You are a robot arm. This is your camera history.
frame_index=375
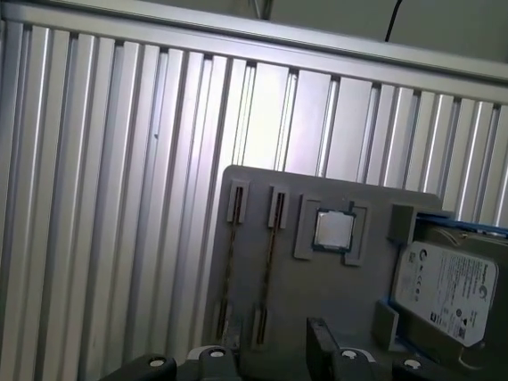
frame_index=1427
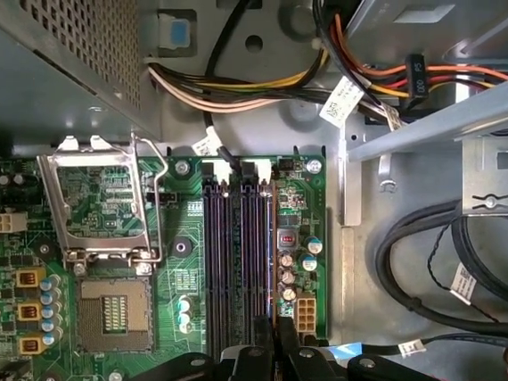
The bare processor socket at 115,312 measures 4.0 cm across.
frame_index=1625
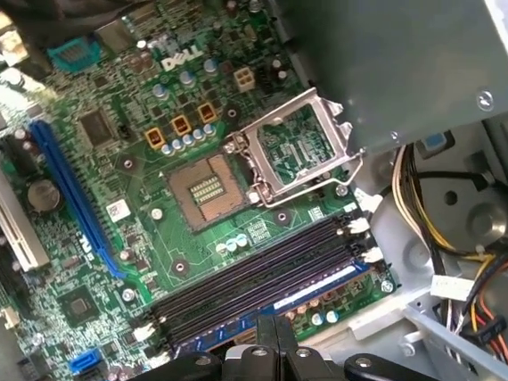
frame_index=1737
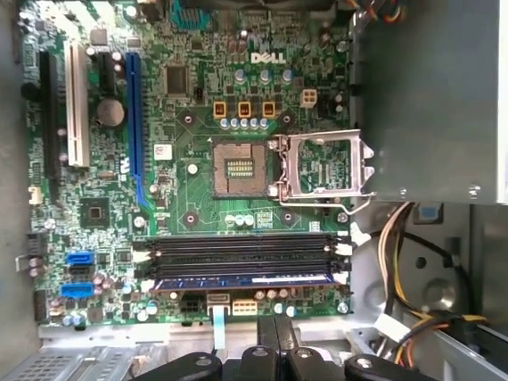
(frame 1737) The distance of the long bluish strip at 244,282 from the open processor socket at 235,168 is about 8.6 cm.
